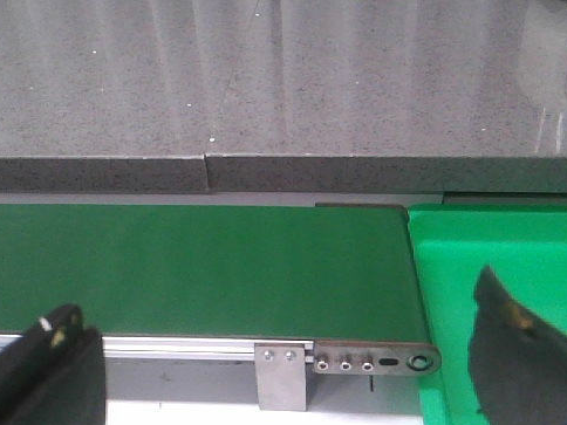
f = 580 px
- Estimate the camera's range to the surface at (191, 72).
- Approx. 70.5 cm
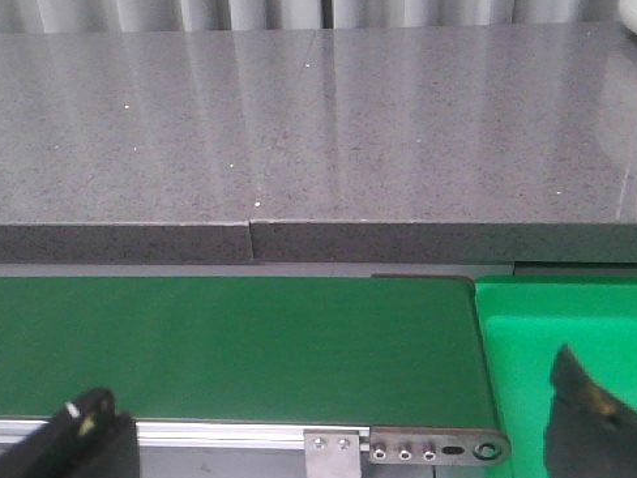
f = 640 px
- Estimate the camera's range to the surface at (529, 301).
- Approx. 55.2 cm
